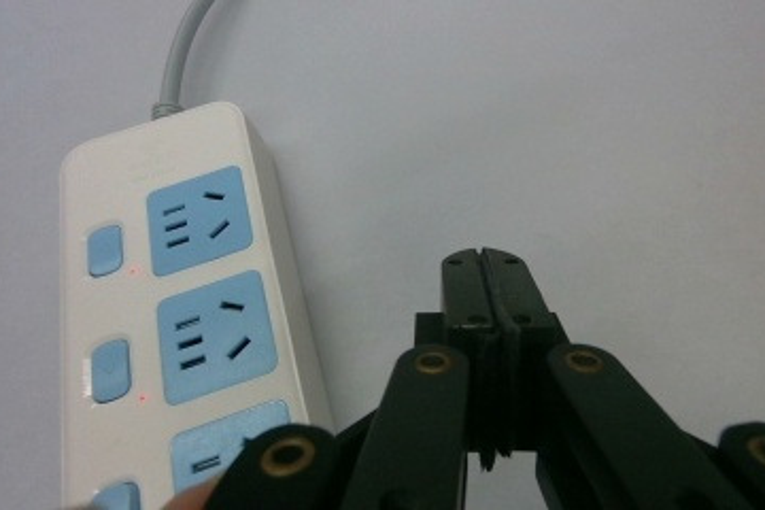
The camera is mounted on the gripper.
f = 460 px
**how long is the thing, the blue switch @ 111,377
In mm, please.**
18 mm

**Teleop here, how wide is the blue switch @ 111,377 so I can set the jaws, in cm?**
1 cm

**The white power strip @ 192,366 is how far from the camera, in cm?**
14 cm

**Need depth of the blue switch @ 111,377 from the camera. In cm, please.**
14 cm

